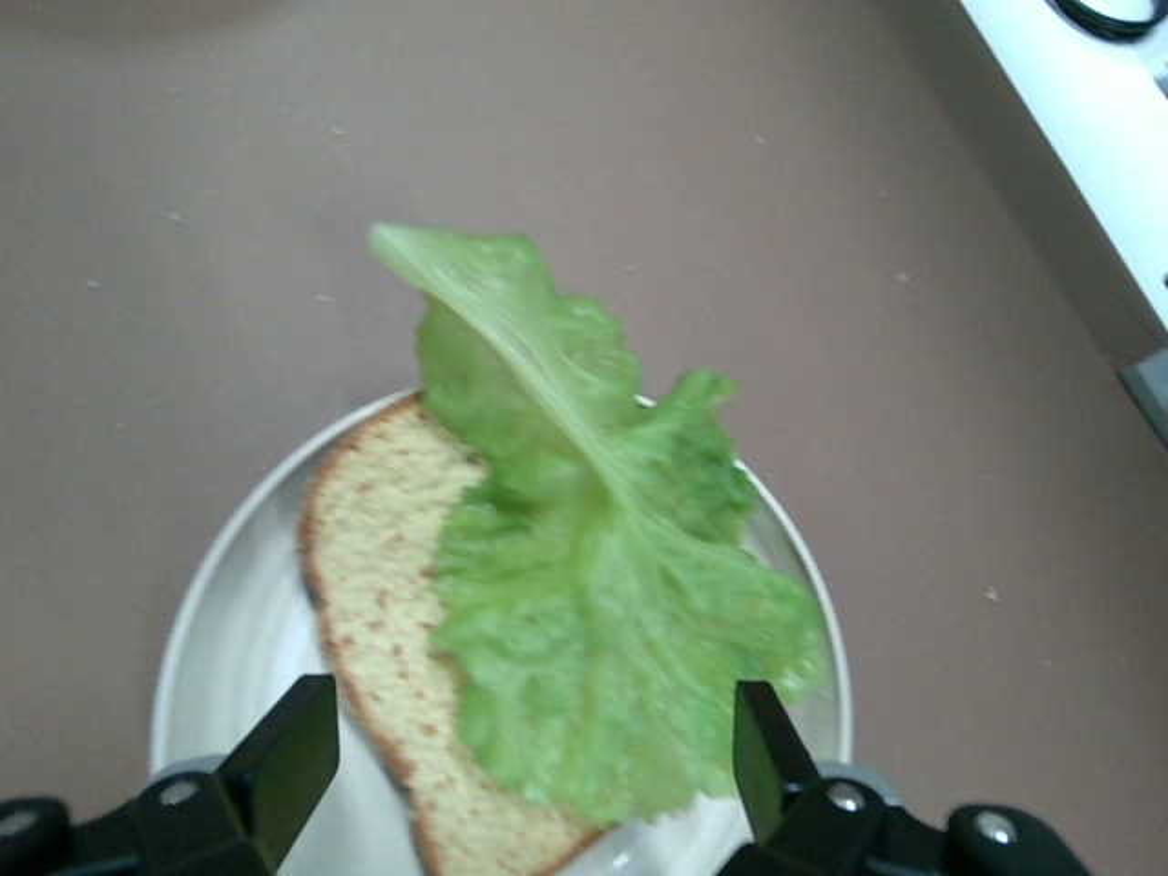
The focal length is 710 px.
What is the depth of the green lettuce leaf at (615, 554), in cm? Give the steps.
Physical span ≈ 14.4 cm
Opposite edges: (574, 298), (657, 812)
Apparent span = sqrt((657 - 574)^2 + (812 - 298)^2) = 521 px
Distance = focal length * physical span / apparent span = 710 * 14.4 / 521 = 19.6 cm
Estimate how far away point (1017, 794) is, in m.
0.26
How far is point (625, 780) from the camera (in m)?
0.19
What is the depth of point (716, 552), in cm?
20.9
